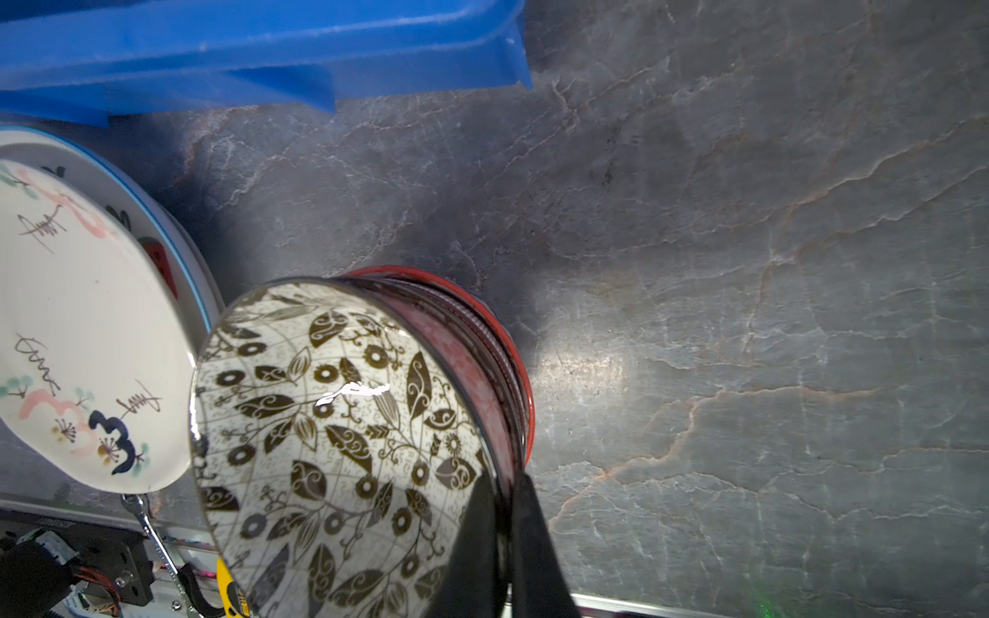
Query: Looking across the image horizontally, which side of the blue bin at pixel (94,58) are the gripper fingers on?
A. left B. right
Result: B
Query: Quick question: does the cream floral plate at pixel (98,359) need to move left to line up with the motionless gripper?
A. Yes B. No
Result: B
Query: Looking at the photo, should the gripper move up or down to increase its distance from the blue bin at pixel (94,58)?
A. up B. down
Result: B
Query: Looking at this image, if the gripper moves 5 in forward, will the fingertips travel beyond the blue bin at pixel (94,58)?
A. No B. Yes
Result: B
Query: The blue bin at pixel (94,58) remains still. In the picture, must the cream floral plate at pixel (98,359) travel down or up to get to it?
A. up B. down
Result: A
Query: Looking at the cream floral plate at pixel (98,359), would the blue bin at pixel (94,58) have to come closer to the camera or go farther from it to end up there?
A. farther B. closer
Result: A
